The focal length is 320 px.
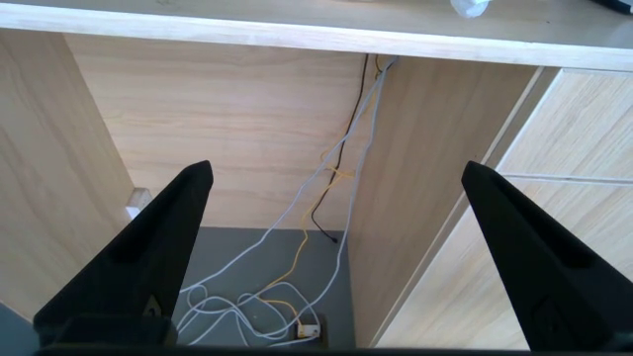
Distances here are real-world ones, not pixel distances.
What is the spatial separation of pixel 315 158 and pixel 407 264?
490 mm

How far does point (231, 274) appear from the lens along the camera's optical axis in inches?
44.84

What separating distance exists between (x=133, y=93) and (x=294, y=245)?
0.70m

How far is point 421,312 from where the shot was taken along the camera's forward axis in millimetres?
646

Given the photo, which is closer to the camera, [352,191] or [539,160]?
[539,160]

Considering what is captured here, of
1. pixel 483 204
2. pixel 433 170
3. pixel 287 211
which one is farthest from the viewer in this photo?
pixel 287 211

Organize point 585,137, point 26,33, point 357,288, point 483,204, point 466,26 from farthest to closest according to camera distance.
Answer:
point 357,288 → point 26,33 → point 585,137 → point 466,26 → point 483,204

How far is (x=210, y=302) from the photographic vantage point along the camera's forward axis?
1082 mm

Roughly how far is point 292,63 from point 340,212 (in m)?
0.56

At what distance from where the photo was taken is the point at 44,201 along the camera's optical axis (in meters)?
0.72

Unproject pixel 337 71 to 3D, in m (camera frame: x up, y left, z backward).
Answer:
(0.283, -0.048, -0.813)

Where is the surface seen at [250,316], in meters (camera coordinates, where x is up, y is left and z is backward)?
(-0.413, 0.214, -1.060)

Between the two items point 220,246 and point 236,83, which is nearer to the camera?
point 236,83

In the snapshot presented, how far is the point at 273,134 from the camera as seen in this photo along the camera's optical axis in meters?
0.95

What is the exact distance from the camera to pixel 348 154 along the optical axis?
0.99m

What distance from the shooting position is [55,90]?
0.74 m

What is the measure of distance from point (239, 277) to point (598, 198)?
1.00 meters

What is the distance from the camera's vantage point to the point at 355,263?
1.08 metres

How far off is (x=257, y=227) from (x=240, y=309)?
0.993 feet

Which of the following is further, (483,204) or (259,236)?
(259,236)

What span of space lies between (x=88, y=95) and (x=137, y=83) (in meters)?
0.13

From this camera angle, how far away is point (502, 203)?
0.10 metres

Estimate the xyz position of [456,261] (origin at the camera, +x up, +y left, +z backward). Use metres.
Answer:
(-0.111, -0.207, -0.500)
